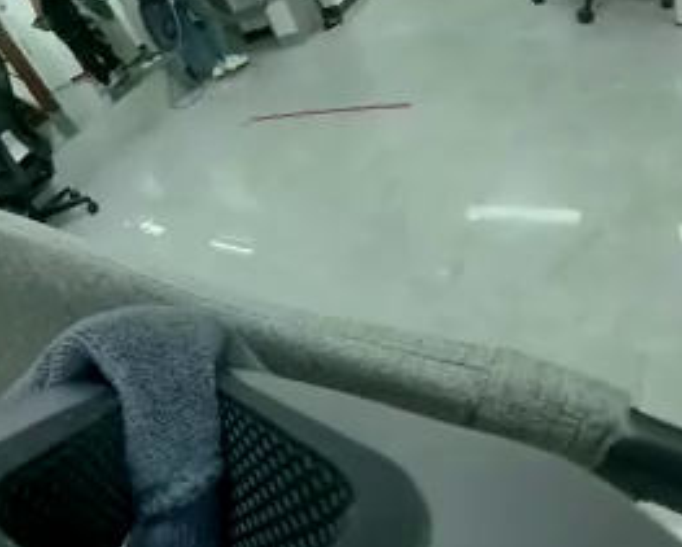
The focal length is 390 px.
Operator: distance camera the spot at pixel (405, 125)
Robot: Roughly 142 cm.
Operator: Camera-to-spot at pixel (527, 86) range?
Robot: 134 cm, roughly.
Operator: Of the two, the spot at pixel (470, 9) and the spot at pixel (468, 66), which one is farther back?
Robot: The spot at pixel (470, 9) is further away.
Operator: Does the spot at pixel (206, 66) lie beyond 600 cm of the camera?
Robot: no
